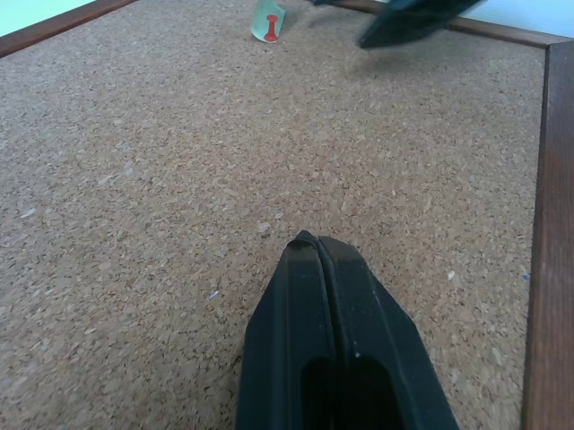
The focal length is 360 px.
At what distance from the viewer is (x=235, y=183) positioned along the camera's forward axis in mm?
127

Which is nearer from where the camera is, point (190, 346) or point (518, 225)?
point (190, 346)

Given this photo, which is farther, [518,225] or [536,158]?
[536,158]

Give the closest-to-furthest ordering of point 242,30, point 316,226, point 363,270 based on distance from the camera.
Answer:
point 363,270 < point 316,226 < point 242,30

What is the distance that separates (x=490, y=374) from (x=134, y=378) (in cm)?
8.6

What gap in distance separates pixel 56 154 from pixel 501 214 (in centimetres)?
16.4

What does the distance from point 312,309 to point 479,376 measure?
50 millimetres

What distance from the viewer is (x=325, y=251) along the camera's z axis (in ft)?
0.29

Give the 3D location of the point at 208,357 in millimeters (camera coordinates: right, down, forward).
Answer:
(-19, 35, 87)

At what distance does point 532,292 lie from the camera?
3.96 inches

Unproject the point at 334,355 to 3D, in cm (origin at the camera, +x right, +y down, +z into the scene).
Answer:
(0.8, 2.4, 6.0)

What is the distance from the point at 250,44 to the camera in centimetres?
20.1

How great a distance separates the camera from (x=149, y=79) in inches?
6.79

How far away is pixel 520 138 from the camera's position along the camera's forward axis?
0.15 metres

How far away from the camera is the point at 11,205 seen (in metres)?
0.12

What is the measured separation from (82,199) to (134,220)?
0.02m

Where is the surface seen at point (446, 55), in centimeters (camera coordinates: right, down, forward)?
(9.0, -9.2, 19.8)

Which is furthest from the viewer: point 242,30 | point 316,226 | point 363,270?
point 242,30

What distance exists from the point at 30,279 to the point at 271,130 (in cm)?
9.8

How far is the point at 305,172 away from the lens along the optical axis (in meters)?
0.13

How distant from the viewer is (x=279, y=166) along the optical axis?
13.3 centimetres

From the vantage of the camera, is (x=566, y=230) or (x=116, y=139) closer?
(x=566, y=230)

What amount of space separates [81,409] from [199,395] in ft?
0.09
